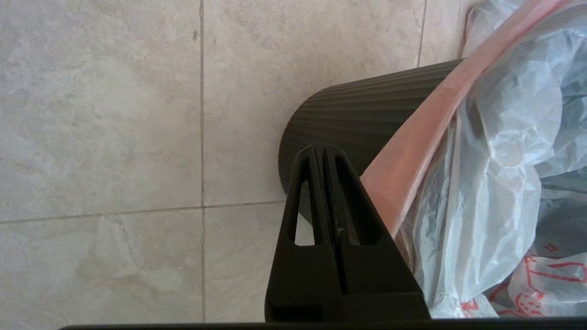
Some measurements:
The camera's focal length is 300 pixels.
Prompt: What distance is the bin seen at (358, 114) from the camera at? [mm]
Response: I'd estimate 250 mm.

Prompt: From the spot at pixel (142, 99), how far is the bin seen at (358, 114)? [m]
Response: They're about 0.23 m apart.

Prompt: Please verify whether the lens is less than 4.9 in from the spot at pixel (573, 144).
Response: no

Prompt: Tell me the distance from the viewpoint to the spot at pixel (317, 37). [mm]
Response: The camera is 377 mm from the spot at pixel (317, 37).

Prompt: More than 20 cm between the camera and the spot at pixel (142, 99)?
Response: yes

